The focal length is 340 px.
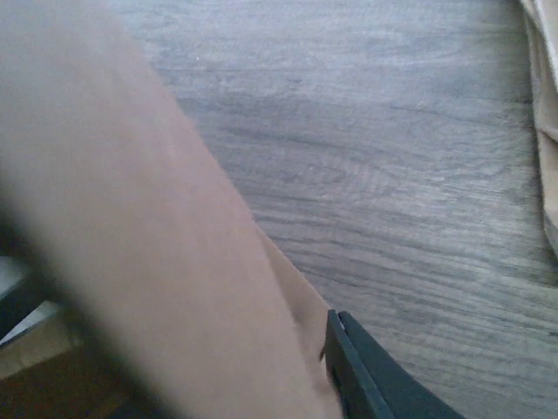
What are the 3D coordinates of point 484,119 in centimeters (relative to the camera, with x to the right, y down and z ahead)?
(14.5, -6.3, 23.5)

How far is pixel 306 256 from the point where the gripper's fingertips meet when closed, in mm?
120

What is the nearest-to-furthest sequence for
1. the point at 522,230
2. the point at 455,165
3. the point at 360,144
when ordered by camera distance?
1. the point at 522,230
2. the point at 455,165
3. the point at 360,144

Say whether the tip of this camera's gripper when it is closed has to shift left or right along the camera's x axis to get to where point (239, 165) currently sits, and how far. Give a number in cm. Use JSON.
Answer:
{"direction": "left", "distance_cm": 3.1}

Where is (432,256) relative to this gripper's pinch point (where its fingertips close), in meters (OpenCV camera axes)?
(0.089, -0.007, 0.103)

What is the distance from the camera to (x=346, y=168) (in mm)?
240

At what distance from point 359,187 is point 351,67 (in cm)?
12.0

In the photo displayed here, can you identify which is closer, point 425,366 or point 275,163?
point 425,366

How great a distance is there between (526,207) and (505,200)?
11 millimetres

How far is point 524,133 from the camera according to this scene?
0.224 m

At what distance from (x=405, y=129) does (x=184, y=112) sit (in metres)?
0.187

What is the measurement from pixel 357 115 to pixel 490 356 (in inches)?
7.00

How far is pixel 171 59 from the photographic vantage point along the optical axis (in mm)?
347

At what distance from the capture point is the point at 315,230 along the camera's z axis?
22.2 cm

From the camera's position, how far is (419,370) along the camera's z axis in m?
0.172

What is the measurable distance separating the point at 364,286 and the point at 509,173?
118 millimetres

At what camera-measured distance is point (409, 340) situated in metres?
0.180

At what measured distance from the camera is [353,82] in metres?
0.278

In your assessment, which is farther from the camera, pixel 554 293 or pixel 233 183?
pixel 233 183

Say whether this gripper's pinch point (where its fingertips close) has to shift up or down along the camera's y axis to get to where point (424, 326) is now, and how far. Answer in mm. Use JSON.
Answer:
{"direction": "down", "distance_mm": 29}

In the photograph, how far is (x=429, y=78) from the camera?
0.865 feet

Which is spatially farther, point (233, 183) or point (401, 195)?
point (233, 183)

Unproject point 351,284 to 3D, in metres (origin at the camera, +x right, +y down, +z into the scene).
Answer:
(0.044, 0.044, 0.201)

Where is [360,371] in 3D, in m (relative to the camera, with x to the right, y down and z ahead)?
(0.017, 0.033, 0.069)

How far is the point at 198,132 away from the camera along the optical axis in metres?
0.288

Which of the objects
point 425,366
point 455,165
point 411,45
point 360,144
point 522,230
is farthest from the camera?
point 411,45

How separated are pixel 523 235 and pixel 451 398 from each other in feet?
0.328
